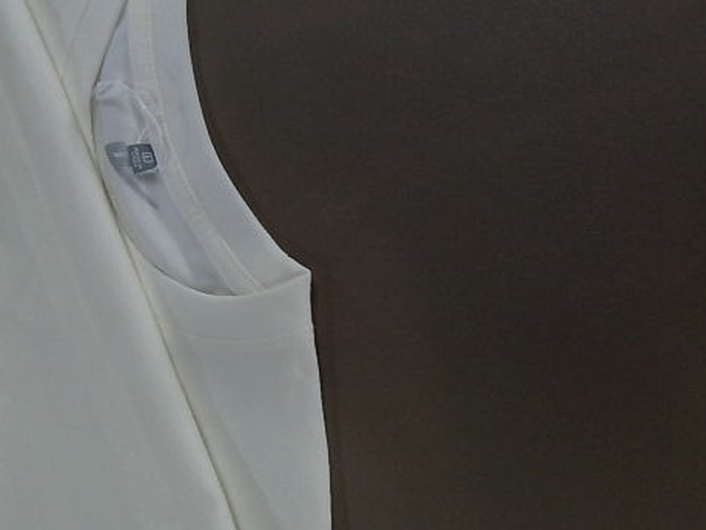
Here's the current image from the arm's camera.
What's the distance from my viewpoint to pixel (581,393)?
I'd say 27.1 centimeters.
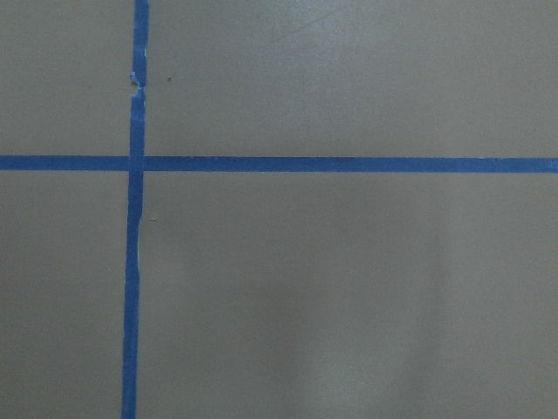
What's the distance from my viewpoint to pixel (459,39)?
I'd say 27.5 centimeters.
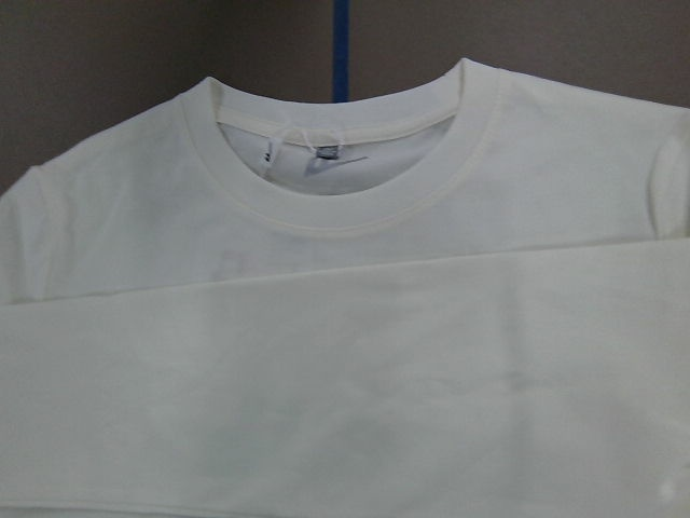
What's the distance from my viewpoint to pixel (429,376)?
I'd say 27.9 centimeters.
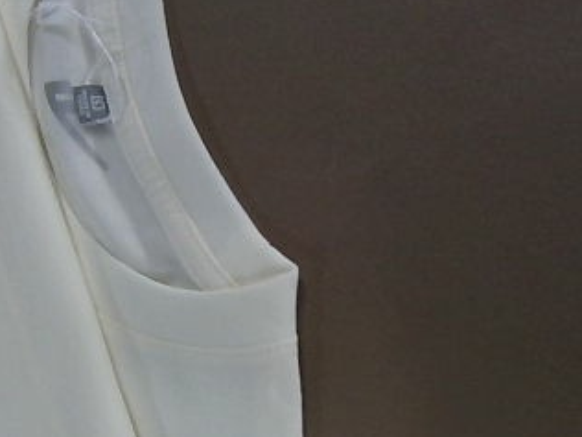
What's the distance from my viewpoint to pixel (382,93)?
I'd say 28.0 centimeters.
